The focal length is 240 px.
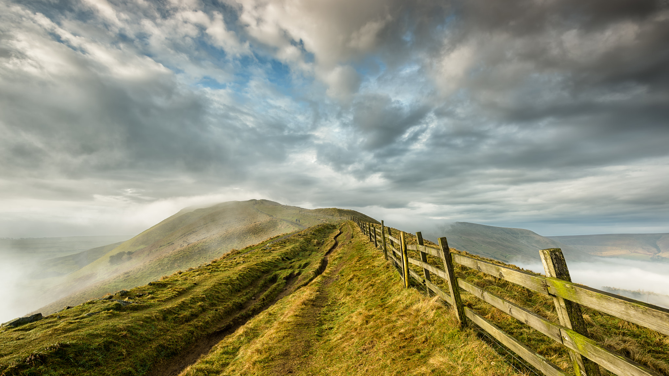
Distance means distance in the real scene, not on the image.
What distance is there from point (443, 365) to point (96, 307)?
18.9 m

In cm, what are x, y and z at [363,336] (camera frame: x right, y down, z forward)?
(100, 515, 838)

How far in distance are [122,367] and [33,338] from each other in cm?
430

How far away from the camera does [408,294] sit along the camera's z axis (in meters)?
9.62

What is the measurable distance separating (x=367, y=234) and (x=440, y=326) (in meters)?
23.1

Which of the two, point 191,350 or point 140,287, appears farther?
point 140,287

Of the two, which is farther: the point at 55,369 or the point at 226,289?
the point at 226,289

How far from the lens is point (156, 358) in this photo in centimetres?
1133

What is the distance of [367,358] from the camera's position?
279 inches

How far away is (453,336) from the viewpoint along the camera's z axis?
21.0 feet

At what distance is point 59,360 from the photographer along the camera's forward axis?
9.49 meters

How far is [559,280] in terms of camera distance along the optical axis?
3.69 metres

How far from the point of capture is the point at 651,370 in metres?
2.29

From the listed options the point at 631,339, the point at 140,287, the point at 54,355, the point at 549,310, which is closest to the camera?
the point at 631,339

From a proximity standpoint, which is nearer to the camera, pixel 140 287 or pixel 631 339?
pixel 631 339

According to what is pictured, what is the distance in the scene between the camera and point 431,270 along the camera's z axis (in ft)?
27.0

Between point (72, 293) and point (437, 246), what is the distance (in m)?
109

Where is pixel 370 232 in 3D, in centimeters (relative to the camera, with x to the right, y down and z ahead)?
(348, 431, 2358)

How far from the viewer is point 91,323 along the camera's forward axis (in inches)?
484

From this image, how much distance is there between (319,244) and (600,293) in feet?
127

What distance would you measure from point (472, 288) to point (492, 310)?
1.91 meters

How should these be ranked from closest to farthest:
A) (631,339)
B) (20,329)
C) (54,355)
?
(631,339), (54,355), (20,329)

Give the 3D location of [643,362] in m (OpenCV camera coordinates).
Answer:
(6.64, 3.75, 5.21)
